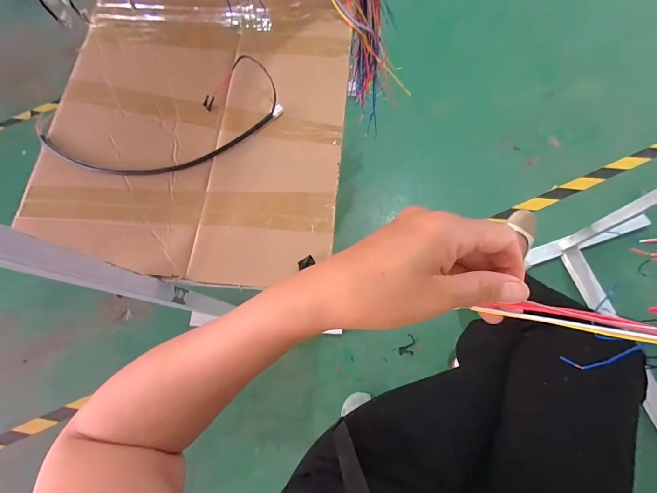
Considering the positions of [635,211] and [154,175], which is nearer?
[154,175]

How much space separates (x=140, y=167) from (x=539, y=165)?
44.69 inches

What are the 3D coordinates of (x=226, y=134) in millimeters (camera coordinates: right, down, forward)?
(-164, -180, 519)

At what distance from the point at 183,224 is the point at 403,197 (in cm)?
79.4

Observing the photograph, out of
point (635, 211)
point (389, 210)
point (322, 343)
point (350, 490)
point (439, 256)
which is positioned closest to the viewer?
point (439, 256)

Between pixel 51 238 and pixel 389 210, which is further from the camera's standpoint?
pixel 389 210

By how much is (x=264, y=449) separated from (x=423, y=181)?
96.3 cm

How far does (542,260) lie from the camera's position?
98.2 cm

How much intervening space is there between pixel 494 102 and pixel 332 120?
0.784 m

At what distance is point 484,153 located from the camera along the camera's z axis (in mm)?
1073

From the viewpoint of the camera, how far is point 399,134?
1.070 metres

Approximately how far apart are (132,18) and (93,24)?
0.227 feet

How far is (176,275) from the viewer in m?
0.453

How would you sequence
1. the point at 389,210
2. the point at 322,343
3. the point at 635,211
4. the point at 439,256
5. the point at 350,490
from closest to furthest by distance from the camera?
the point at 439,256
the point at 350,490
the point at 635,211
the point at 322,343
the point at 389,210

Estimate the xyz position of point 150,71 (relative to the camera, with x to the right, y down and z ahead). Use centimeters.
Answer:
(-30.7, -30.2, 55.7)

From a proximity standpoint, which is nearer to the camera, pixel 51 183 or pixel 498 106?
pixel 51 183

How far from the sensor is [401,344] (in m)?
0.964

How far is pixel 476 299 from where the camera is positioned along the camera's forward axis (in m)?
0.187

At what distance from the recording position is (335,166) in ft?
1.596

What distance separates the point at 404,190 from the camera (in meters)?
1.107

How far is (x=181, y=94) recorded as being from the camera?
21.22 inches

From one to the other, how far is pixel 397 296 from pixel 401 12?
48.86 inches

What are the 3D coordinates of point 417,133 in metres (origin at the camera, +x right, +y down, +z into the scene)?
(0.300, -0.378, 1.083)
